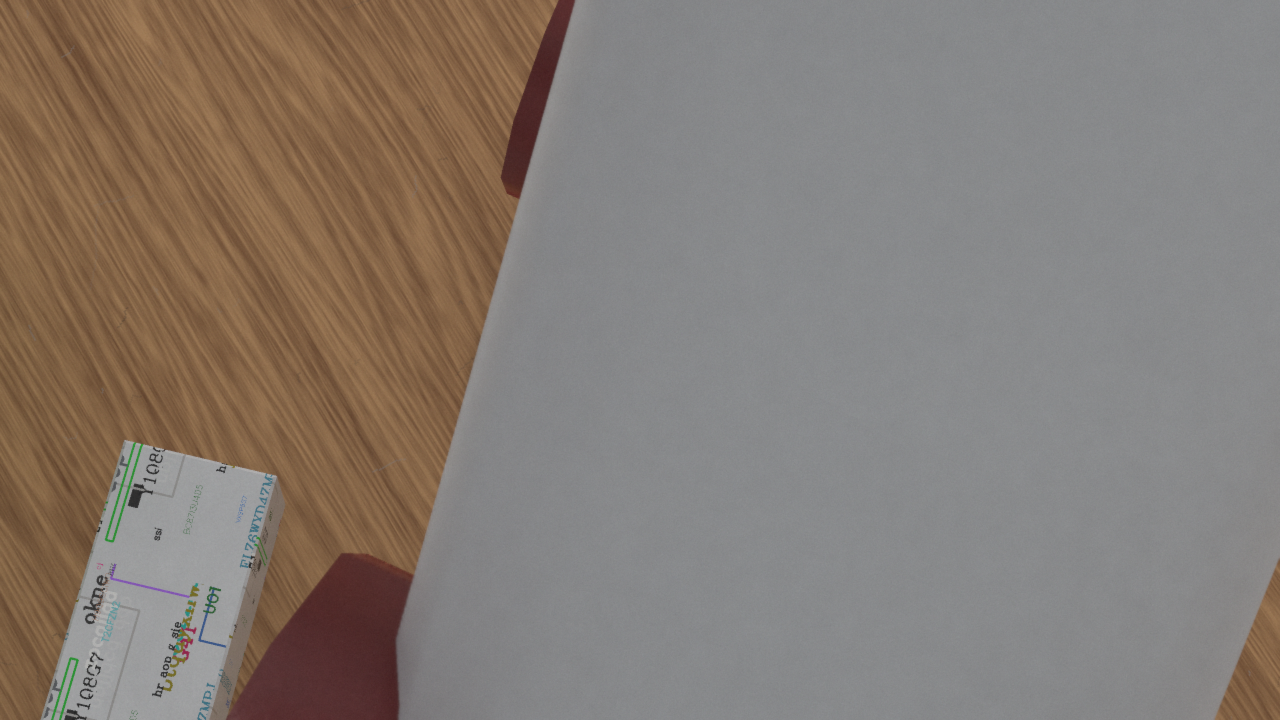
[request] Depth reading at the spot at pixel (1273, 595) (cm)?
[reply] 68 centimetres
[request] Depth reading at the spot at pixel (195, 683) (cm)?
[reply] 61 centimetres
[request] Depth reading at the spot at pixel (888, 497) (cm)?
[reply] 18 centimetres
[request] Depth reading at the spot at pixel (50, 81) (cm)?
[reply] 69 centimetres
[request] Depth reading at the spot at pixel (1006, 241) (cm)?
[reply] 17 centimetres
